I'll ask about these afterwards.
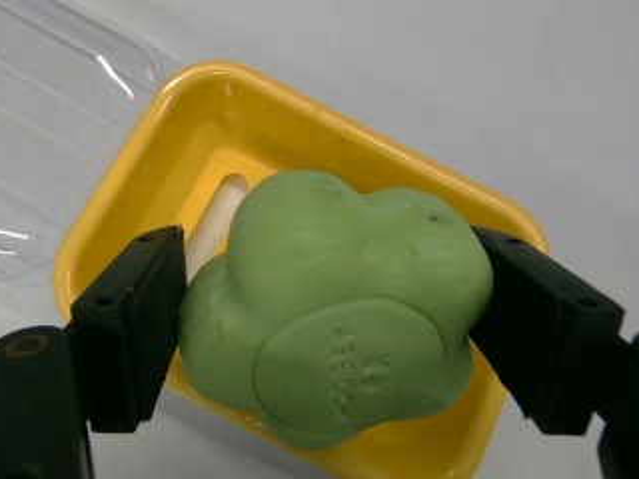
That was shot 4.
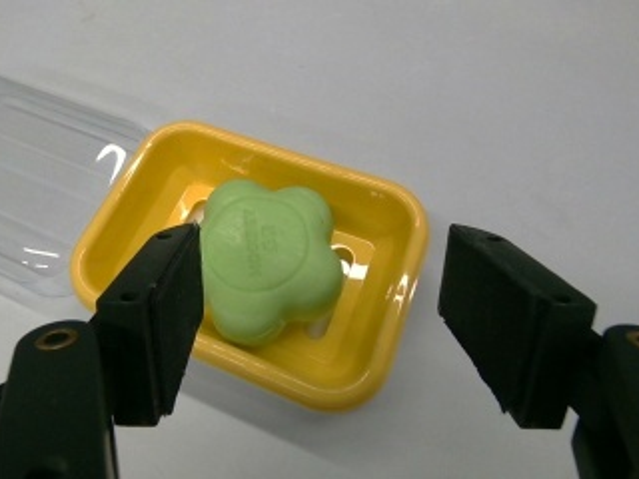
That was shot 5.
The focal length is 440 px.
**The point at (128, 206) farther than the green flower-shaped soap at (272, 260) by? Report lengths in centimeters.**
approx. 2.9 centimetres

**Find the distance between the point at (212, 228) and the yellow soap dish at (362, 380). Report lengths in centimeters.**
approx. 7.6 centimetres

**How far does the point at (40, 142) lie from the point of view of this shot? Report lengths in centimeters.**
approx. 23.0 centimetres

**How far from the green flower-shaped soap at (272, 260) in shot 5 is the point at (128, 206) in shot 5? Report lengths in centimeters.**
approx. 7.5 centimetres

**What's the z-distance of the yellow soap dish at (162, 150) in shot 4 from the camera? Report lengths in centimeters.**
approx. 13.2 centimetres

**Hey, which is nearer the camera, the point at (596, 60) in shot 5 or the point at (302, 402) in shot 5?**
the point at (302, 402) in shot 5

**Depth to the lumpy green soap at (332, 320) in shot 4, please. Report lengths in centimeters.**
approx. 7.3 centimetres

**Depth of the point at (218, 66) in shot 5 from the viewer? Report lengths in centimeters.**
approx. 25.3 centimetres

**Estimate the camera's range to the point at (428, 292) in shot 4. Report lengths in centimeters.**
approx. 7.4 centimetres

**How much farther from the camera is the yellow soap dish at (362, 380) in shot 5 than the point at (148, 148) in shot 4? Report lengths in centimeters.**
2.3 centimetres

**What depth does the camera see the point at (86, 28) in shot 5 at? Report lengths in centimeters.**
approx. 26.6 centimetres

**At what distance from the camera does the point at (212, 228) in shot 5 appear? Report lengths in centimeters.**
approx. 15.9 centimetres

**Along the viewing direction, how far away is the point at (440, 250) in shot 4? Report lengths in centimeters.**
approx. 7.6 centimetres

